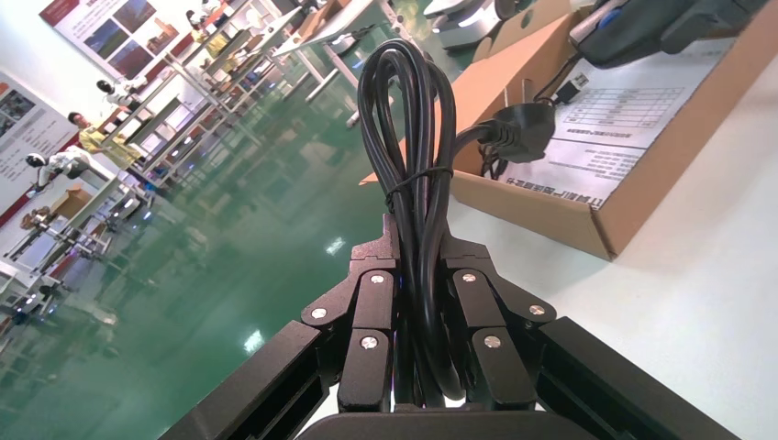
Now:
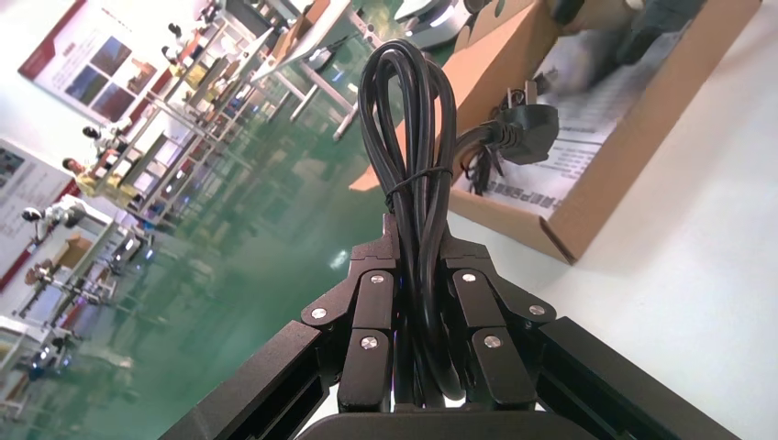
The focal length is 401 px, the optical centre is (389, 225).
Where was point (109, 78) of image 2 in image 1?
[130, 34]
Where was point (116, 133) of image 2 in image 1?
[130, 90]
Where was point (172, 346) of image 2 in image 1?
[159, 309]
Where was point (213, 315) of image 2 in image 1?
[203, 284]
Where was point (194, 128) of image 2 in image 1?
[209, 96]
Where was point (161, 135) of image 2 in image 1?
[175, 98]
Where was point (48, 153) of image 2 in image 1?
[59, 101]
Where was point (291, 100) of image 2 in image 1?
[309, 81]
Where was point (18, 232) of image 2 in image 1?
[20, 175]
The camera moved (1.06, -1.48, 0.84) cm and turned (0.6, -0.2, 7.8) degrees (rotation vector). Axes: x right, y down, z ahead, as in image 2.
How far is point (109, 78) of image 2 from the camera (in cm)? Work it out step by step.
Same point in image 1: (130, 34)
Lens distortion: small
With the camera's turn undone = (130, 34) rotated by (-0.6, 0.2, -7.8) degrees = (110, 76)
Disparity in y = 76 - 78 = -2 px, too small to triangulate
Estimated depth ~ 557.9 cm
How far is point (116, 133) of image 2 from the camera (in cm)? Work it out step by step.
Same point in image 1: (130, 90)
Lens distortion: small
With the camera's turn undone = (130, 90) rotated by (-0.6, 0.2, -7.8) degrees = (117, 131)
Disparity in y = 131 - 133 = -2 px, too small to triangulate
Estimated depth ~ 554.2 cm
